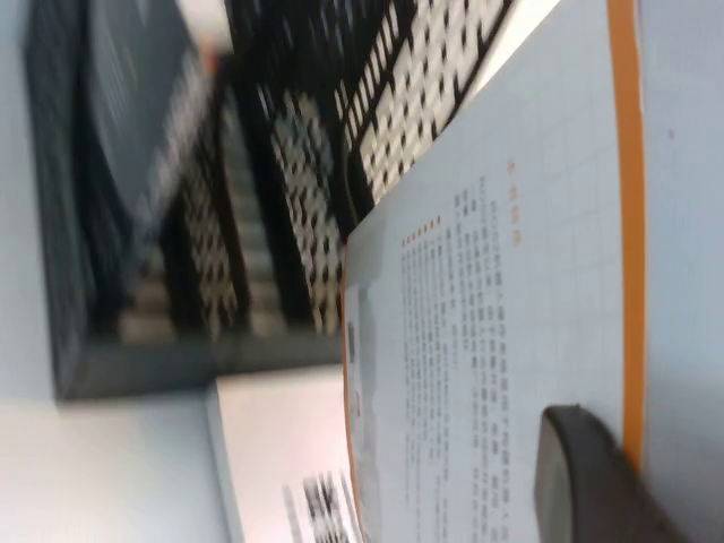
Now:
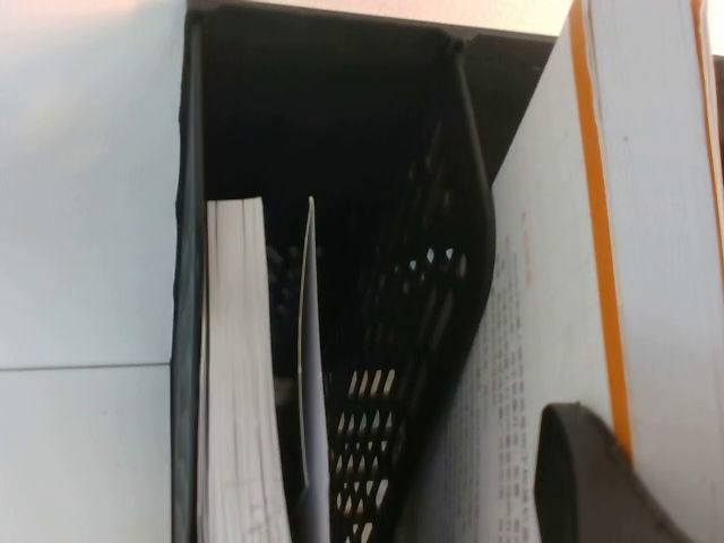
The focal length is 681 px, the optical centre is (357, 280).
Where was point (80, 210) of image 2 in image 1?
out of view
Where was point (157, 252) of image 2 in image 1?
out of view
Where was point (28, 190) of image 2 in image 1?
out of view
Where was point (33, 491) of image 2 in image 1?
out of view
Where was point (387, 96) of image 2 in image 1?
out of view
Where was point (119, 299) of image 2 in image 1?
out of view
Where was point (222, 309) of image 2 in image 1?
out of view
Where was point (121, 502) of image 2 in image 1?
out of view
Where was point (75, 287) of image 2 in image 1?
out of view
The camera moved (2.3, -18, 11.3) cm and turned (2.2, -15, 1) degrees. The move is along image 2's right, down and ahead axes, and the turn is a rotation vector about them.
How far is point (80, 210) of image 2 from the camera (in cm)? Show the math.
In image 1: out of view, so can't triangulate
Estimated depth ~ 27.8 cm
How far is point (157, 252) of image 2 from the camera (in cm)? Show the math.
In image 1: out of view, so can't triangulate
Estimated depth ~ 30.8 cm
